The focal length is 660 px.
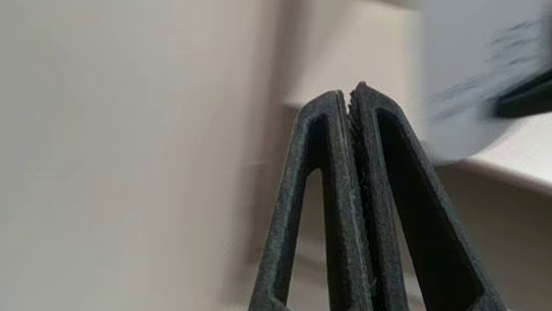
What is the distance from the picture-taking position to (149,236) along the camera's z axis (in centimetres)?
76.0

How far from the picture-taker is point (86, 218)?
0.583 m

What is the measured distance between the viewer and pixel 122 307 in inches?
28.89

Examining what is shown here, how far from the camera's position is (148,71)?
2.030 ft

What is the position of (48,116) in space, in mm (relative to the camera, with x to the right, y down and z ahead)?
(-162, -28, 473)

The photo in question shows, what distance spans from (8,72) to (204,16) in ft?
1.099

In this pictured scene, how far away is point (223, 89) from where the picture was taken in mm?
870

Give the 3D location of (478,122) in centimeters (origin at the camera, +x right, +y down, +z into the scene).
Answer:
(11.3, -1.9, 36.5)

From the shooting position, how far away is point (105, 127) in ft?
1.862

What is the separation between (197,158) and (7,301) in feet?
1.262

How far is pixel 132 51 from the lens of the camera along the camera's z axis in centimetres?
57.4

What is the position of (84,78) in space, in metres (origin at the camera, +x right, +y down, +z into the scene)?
(-0.147, -0.059, 0.509)

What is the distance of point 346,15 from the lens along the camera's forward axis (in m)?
1.489

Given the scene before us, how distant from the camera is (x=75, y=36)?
478mm
